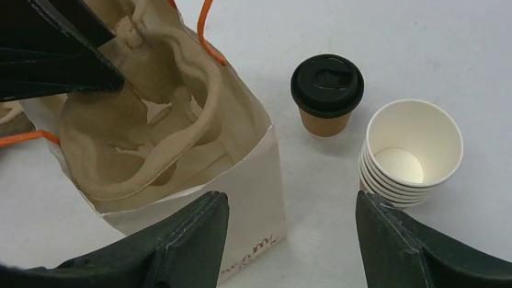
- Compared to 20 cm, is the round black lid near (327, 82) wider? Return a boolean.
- false
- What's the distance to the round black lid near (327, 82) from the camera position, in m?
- 0.425 m
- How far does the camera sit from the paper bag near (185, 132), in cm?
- 19.4 cm
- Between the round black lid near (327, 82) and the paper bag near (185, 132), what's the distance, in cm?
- 26.0 cm
